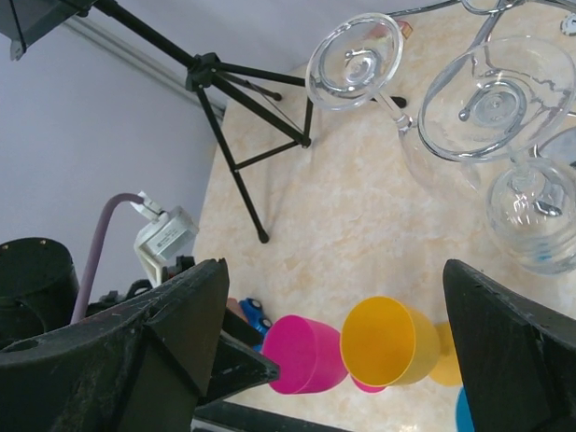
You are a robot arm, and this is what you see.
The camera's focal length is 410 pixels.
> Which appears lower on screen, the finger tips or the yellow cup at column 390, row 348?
the yellow cup at column 390, row 348
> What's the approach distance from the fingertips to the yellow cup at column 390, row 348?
7.5 centimeters
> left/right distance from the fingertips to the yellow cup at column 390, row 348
right 5.2 centimeters
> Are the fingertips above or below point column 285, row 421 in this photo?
above
